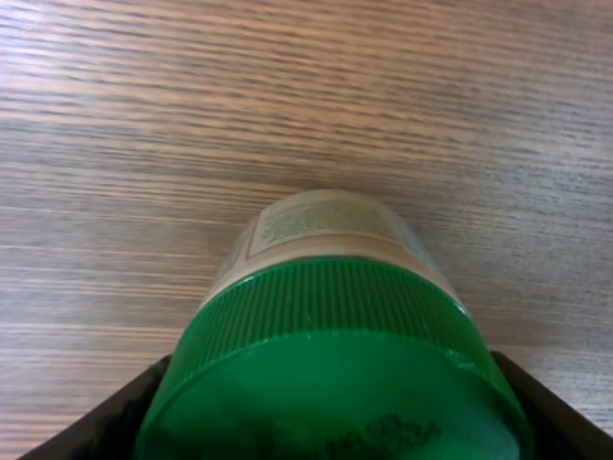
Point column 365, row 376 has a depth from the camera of 0.062 metres.
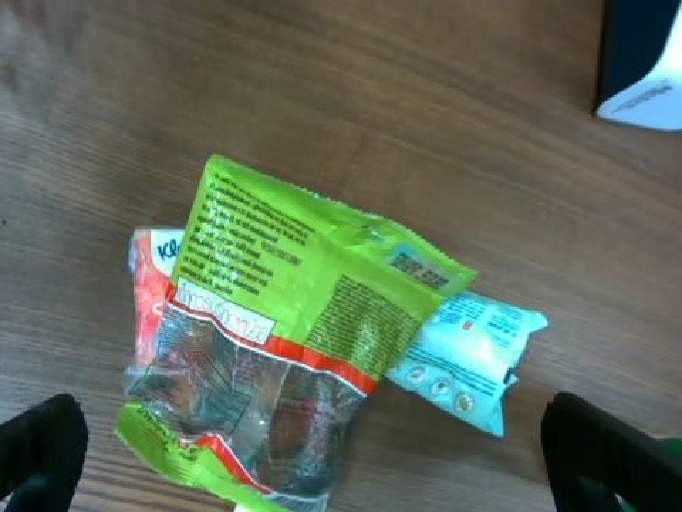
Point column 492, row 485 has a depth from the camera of 0.310 metres.
